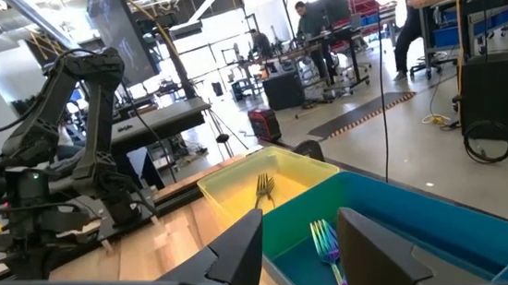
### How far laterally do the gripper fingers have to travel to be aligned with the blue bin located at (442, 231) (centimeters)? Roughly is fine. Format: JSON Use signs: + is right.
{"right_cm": 18}

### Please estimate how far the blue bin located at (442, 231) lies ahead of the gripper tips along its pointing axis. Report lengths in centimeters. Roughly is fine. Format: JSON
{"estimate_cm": 19}

